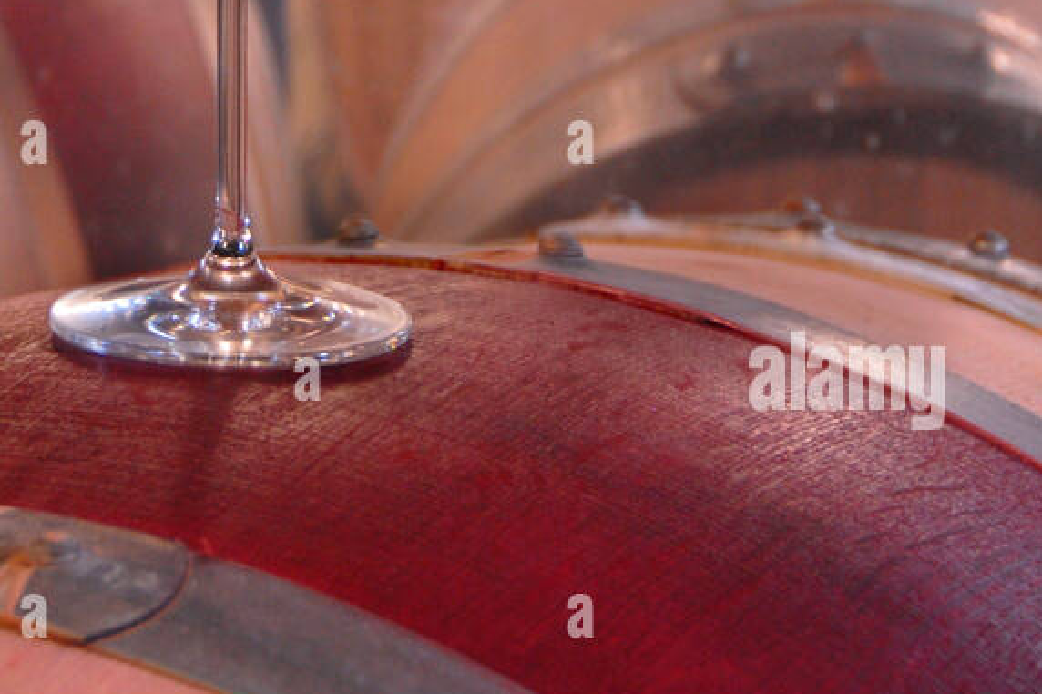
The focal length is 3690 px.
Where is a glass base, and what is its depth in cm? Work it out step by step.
Position in the image: (232, 323)
Opposite edges: (48, 317), (407, 323)
Apparent size = √((407 − 48)² + (323 − 317)²) = 359 px
True size ≈ 7.7 cm
Distance = focal length × true size ÷ apparent size = 3690 × 7.7 ÷ 359 = 79.1 cm
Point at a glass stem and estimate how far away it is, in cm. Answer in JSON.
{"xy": [232, 97], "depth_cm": 79.8}
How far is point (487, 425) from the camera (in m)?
0.738
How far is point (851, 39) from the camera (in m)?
1.184
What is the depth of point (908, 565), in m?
0.709
